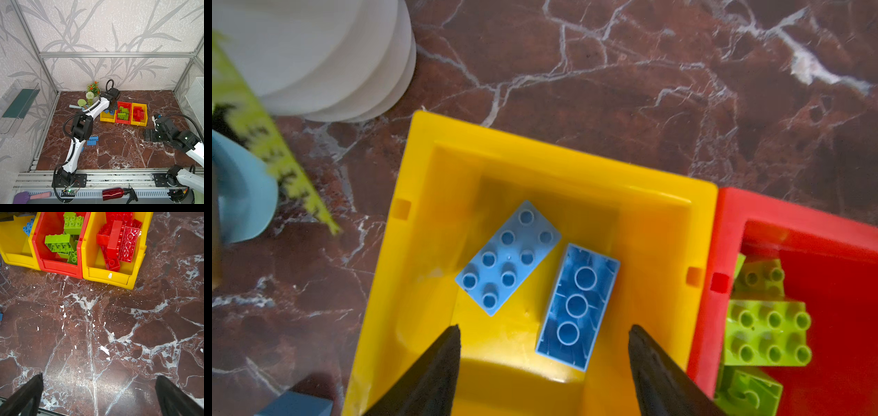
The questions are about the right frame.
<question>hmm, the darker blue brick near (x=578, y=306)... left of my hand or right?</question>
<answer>right</answer>
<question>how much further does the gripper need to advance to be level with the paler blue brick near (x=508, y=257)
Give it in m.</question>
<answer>0.051</answer>
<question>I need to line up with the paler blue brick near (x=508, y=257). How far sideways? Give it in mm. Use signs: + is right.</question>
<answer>-20</answer>
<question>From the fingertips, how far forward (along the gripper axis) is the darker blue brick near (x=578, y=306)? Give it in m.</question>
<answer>0.038</answer>
